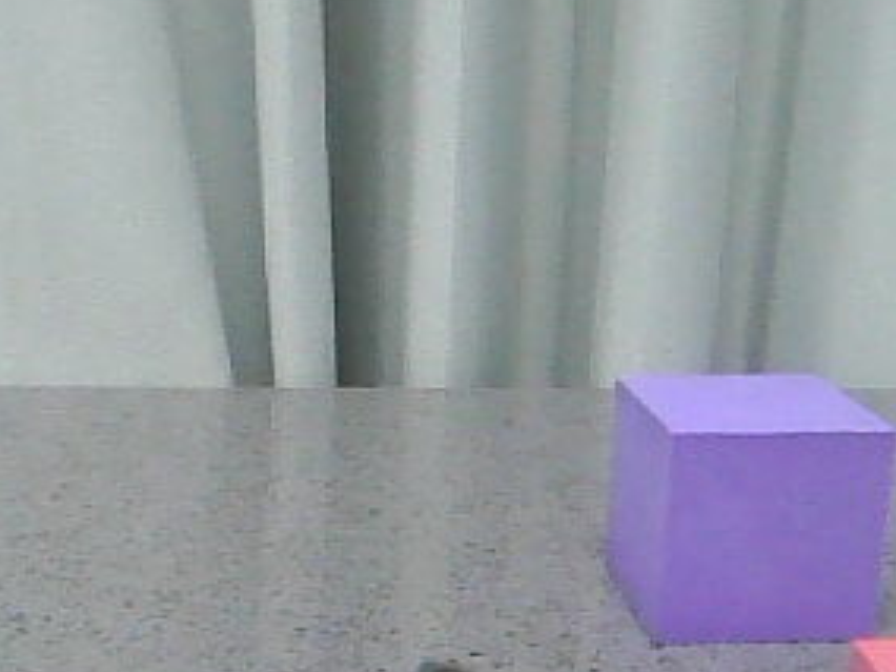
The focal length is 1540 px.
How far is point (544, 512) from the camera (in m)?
0.52
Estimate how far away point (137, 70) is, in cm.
62.5
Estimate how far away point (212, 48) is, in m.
0.64
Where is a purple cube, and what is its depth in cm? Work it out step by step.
Pixel: (749, 474)
Edge pixels: (613, 509), (888, 509)
Span in pixels = 888 - 613 = 275 px
True span ≈ 7.6 cm
Depth = focal length * true span / span in pixels = 1540 * 7.6 / 275 = 42.6 cm
